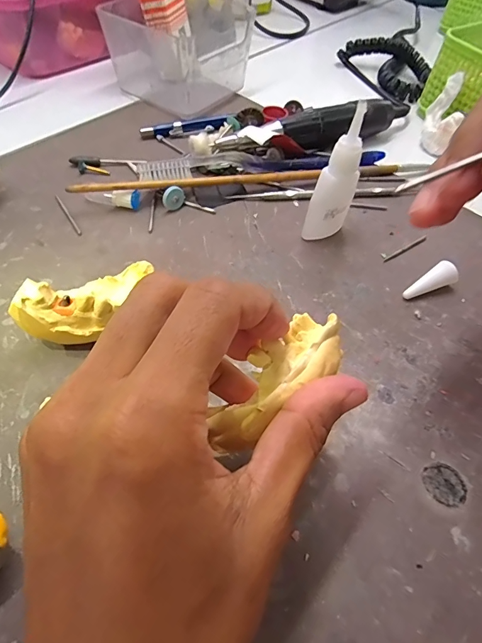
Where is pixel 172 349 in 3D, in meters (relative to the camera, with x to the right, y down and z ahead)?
(-0.017, 0.007, 0.099)

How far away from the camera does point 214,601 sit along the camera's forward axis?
0.095m

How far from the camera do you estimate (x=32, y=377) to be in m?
0.189

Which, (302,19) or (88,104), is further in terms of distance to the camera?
(302,19)

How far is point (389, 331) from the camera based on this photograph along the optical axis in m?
0.220

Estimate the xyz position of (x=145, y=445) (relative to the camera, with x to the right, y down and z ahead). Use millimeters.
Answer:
(-21, 27, 87)

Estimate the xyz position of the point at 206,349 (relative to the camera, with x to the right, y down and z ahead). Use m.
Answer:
(-0.009, 0.007, 0.103)

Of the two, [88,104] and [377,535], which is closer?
[377,535]

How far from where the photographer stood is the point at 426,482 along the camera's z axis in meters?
0.174

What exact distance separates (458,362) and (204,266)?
151 mm

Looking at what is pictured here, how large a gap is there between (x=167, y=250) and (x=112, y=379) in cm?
15.4

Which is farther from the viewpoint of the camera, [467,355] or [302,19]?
[302,19]

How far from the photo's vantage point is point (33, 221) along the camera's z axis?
252mm

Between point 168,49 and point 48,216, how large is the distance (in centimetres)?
20.2

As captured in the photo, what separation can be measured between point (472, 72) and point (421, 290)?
0.698ft

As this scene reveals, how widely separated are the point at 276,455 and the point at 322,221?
0.545 ft

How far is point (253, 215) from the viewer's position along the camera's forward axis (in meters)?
0.268

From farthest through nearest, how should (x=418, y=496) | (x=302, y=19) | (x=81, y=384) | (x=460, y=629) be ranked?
(x=302, y=19)
(x=418, y=496)
(x=460, y=629)
(x=81, y=384)

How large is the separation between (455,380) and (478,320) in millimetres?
48

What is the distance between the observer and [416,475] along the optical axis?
0.575 feet

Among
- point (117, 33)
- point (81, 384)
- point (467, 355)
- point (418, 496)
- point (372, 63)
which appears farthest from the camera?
point (372, 63)

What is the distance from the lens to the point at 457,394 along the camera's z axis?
0.201 m

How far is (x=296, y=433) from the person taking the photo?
12.5 cm
